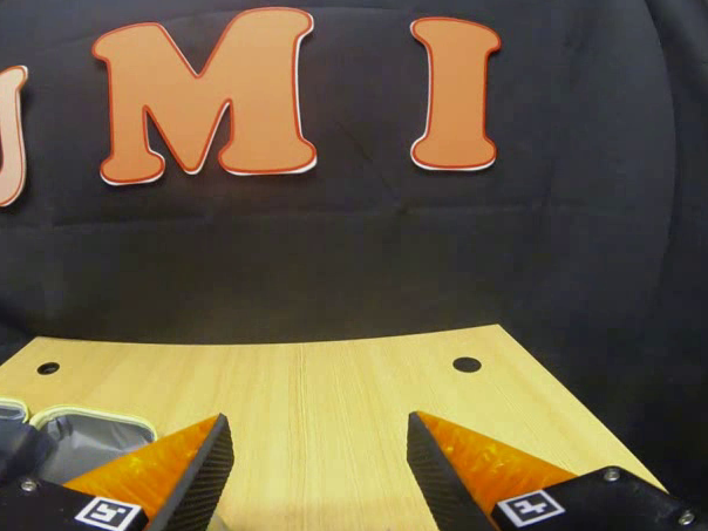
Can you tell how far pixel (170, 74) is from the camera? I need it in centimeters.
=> Roughly 46.3 centimeters.
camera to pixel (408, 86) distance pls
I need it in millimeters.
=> Roughly 550 millimeters.
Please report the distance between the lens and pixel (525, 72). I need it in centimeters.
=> Roughly 56.8 centimeters.
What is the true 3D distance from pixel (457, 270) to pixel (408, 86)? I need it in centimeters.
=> Roughly 39.7 centimeters.
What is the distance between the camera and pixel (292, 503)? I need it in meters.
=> Roughly 0.360 meters.
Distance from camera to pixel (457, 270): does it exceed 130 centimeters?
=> No.
